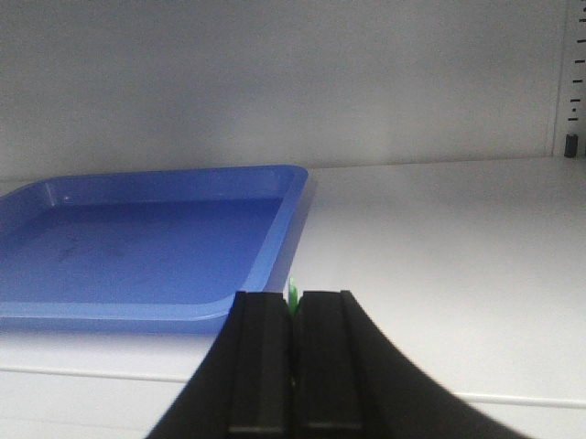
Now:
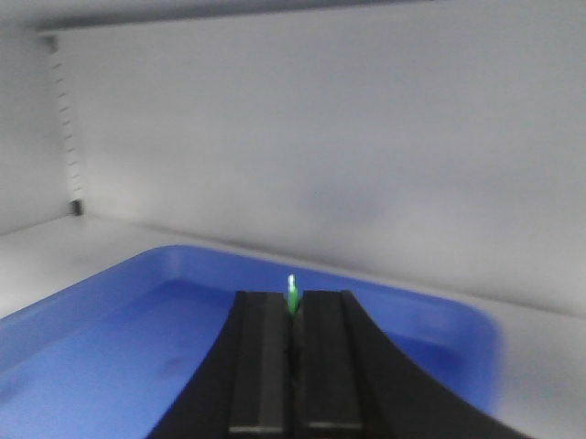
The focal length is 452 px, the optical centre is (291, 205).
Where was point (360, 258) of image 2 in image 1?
[211, 161]
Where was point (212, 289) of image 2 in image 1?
[89, 206]
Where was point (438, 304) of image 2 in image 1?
[264, 169]
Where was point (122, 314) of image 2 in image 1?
[11, 236]
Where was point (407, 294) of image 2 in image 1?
[243, 169]
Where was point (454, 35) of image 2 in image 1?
out of view
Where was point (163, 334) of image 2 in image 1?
[53, 239]
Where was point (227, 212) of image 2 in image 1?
[89, 150]
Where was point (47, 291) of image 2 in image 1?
out of view
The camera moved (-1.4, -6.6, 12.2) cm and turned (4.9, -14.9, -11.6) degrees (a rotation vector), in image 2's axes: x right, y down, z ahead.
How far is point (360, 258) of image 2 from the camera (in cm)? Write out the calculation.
Same point in image 1: (211, 161)
Lens distortion: small
With the camera's turn undone = (211, 161) rotated by (-4.9, 14.9, 11.6) degrees = (335, 197)
Parallax in y = 197 − 258 = -61 px
Pixels from centre = 197 − 205 = -8 px
Depth = (focal length × move down − pixels from centre × move ahead) ÷ parallax = (452 × (-6.6) − (-8) × 12.2) ÷ (-61) = (-2983.2 − (-97.6)) ÷ (-61) = -2885.6 ÷ (-61) = 47.3 cm
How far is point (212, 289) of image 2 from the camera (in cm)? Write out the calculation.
Same point in image 1: (89, 206)
Lens distortion: small
With the camera's turn undone = (89, 206) rotated by (-4.9, 14.9, 11.6) degrees = (217, 217)
Parallax in y = 217 − 289 = -72 px
Pixels from centre = 217 − 205 = 12 px
Depth = (focal length × move down − pixels from centre × move ahead) ÷ parallax = (452 × (-6.6) − 12 × 12.2) ÷ (-72) = (-2983.2 − 146.4) ÷ (-72) = -3129.6 ÷ (-72) = 43.5 cm
